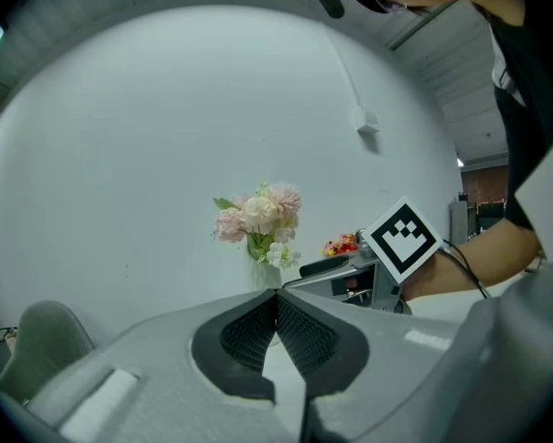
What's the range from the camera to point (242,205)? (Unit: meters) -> 0.178
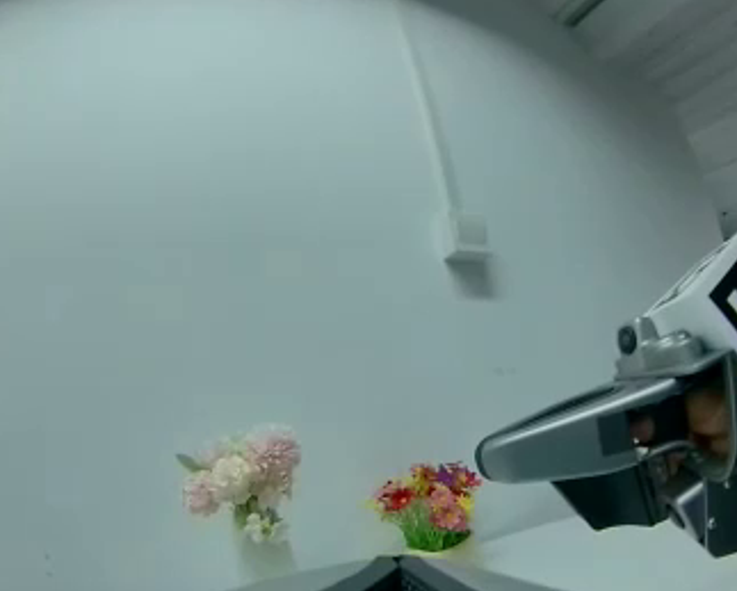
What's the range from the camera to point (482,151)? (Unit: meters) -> 0.804
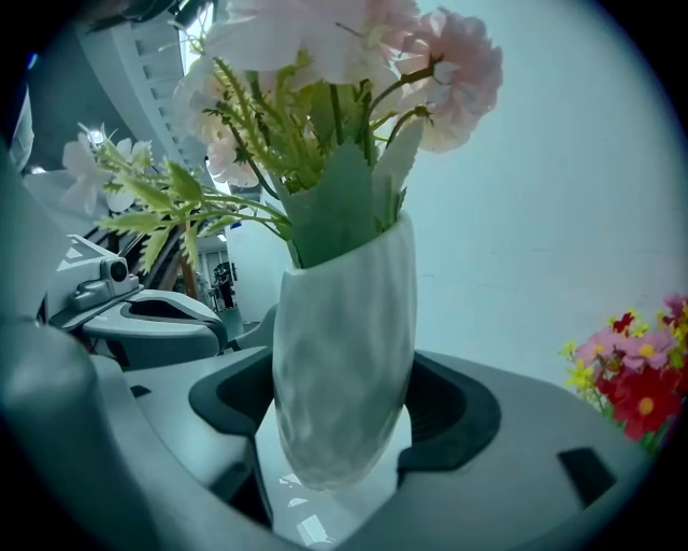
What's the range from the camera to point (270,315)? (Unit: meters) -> 0.767
